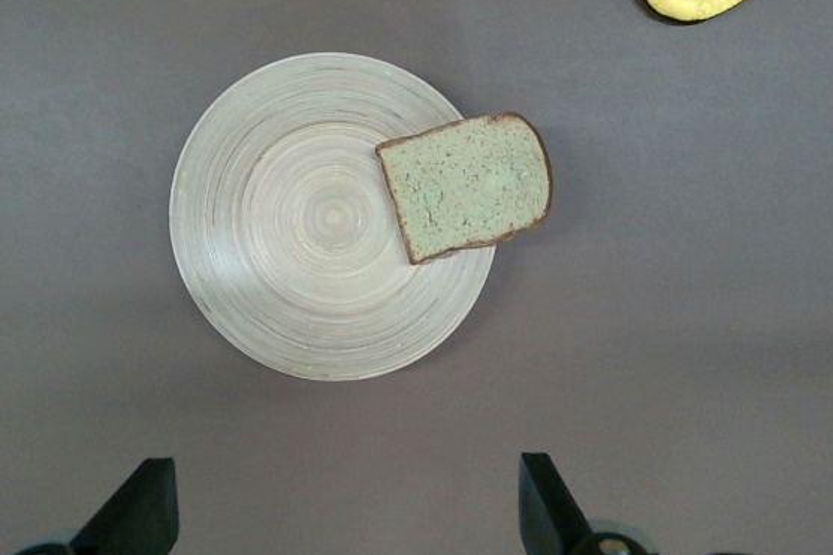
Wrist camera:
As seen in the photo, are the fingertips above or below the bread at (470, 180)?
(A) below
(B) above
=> A
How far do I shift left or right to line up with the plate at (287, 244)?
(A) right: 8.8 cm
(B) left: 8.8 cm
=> B
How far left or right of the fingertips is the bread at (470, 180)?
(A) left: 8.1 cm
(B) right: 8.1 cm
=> B
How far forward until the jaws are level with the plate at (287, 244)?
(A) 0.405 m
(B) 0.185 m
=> A
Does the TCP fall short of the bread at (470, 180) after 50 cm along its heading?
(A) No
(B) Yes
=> A
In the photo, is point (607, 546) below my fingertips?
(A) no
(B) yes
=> B
